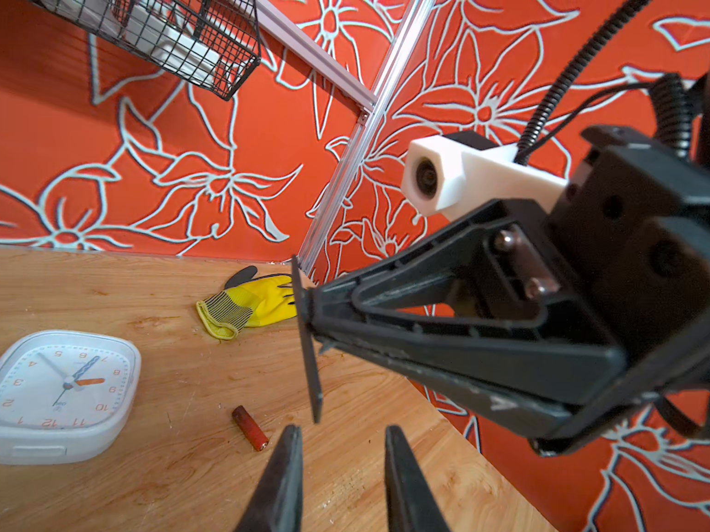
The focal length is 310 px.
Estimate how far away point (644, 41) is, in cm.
43.1
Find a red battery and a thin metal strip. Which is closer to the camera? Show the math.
Red battery: at (243, 419), depth ≈ 32.2 cm
Thin metal strip: at (332, 198), depth ≈ 76.5 cm
Comparison: 32.2 < 76.5
Closer: red battery
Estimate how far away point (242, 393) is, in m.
0.365
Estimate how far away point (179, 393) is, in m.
0.326
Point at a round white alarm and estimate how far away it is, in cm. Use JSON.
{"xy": [50, 404], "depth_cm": 23.2}
